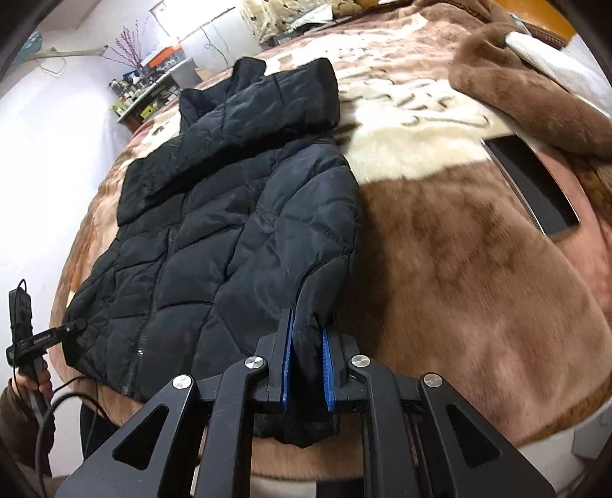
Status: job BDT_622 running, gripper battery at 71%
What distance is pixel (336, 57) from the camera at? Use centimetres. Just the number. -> 50.2
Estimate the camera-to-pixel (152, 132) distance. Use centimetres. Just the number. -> 83.9
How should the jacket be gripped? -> Pinch a fold of the padded fabric gently and lift slowly so it doesn't snag or tear.
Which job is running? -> BDT_622
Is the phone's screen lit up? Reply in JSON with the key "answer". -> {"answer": "no"}
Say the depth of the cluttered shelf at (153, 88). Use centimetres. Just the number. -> 124.6
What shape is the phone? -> A flat rectangle
